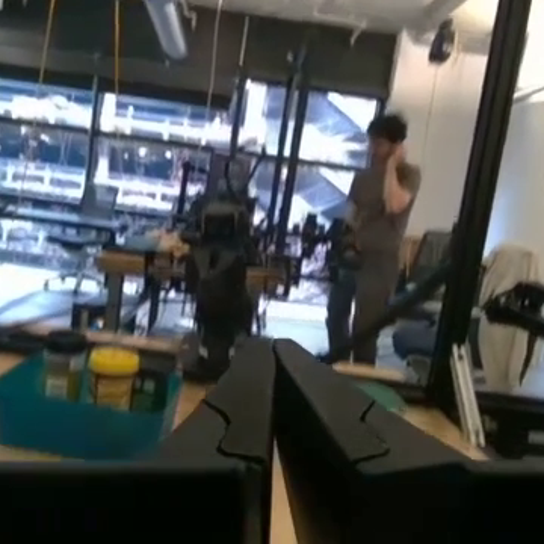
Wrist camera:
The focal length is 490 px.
Query: Any idea how wide the yellow-lidded jar is?
Options: 0.04 metres | 0.09 metres | 0.02 metres
Result: 0.04 metres
Query: From the teal bin at (x=43, y=423), how far is the yellow-lidded jar at (x=114, y=361)?
Options: 0.03 metres | 0.05 metres | 0.02 metres | 0.10 metres
Result: 0.10 metres
